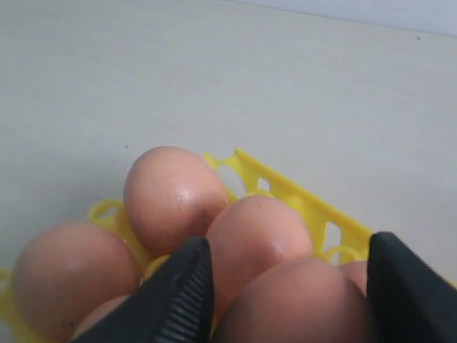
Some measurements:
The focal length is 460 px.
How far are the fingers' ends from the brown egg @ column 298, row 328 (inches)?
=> Approximately 1.1in.
